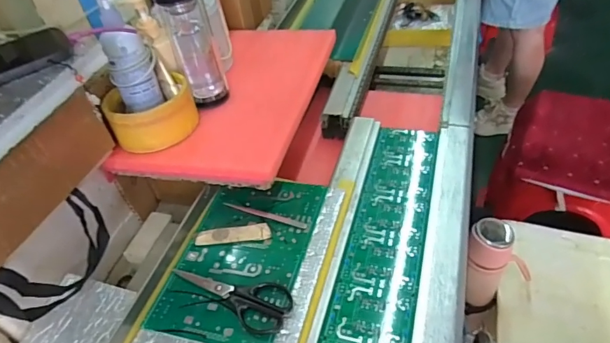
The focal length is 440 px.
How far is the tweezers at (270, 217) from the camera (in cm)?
58.8
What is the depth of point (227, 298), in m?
0.503
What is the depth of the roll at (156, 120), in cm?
63.8
